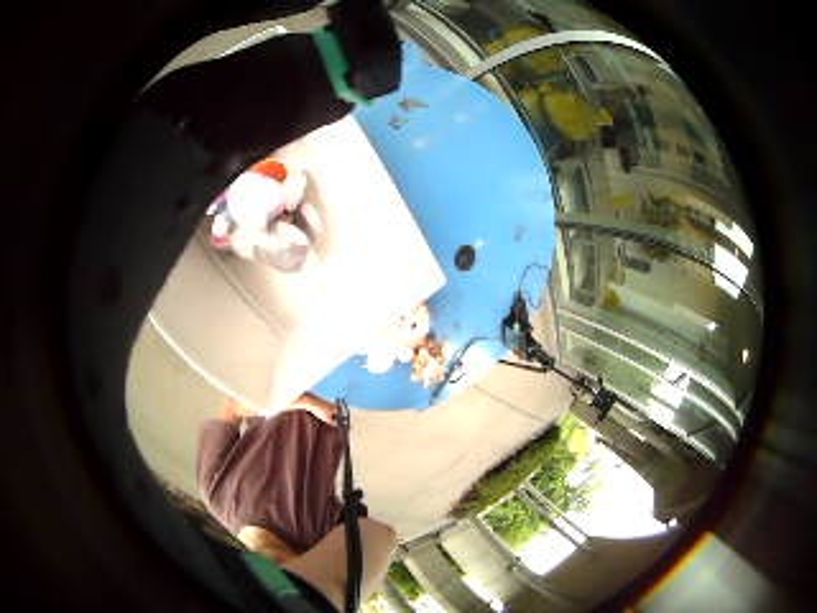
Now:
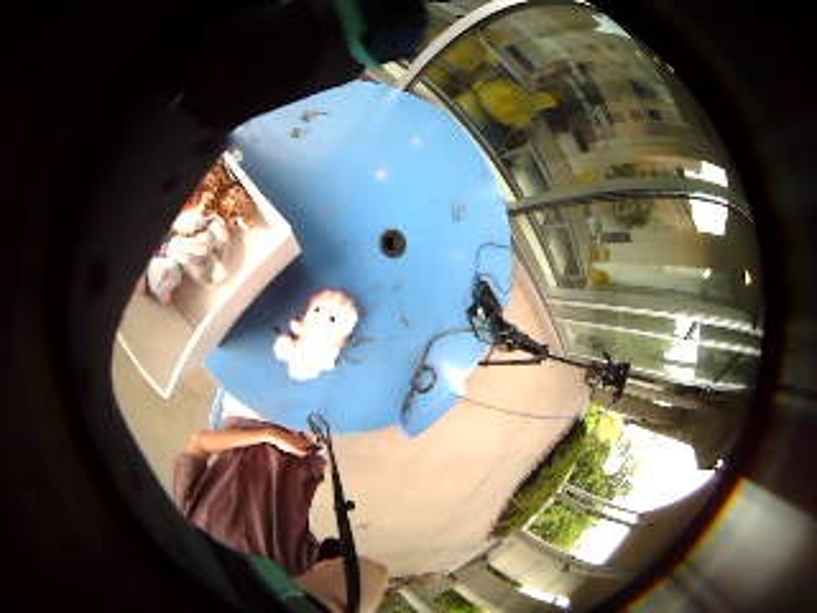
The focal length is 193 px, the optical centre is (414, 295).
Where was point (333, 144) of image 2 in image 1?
[429, 145]
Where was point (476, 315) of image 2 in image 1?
[511, 328]
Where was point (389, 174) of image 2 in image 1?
[474, 190]
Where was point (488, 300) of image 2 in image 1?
[523, 316]
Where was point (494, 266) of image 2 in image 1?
[532, 285]
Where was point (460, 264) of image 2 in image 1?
[508, 280]
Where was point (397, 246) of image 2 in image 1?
[466, 259]
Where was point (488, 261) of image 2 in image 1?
[530, 280]
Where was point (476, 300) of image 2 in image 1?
[512, 313]
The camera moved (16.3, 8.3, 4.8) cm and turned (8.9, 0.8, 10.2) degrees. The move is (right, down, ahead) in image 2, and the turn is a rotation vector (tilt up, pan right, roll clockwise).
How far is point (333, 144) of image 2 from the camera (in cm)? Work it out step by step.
Same point in image 1: (429, 145)
Lens distortion: too large to triangulate
Estimated depth ≈ 35.2 cm
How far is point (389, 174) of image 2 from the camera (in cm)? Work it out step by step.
Same point in image 1: (474, 190)
Lens distortion: too large to triangulate
Estimated depth ≈ 42.5 cm
